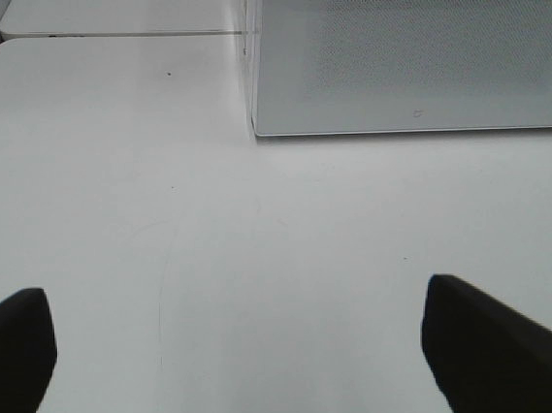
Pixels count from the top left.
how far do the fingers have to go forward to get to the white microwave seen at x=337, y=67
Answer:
Roughly 39.3 centimetres.
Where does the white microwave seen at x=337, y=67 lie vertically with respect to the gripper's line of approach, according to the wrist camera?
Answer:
Shift 3.7 centimetres up to line up.
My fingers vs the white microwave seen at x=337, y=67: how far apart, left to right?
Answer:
Approximately 10.2 centimetres right.
